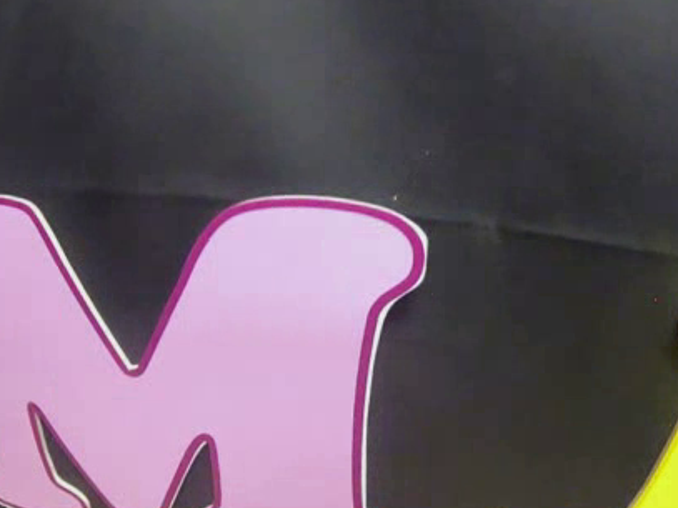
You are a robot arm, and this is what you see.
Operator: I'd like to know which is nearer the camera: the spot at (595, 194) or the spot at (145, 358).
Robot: the spot at (595, 194)
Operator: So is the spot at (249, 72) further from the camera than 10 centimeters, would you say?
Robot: yes
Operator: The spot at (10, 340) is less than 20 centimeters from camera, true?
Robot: no
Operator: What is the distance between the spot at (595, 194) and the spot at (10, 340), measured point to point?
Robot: 37.8 centimeters
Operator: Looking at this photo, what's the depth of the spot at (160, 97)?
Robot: 27.6 centimeters
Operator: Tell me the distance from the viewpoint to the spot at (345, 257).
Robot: 28.1 centimeters
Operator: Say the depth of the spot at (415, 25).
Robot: 25.7 centimeters
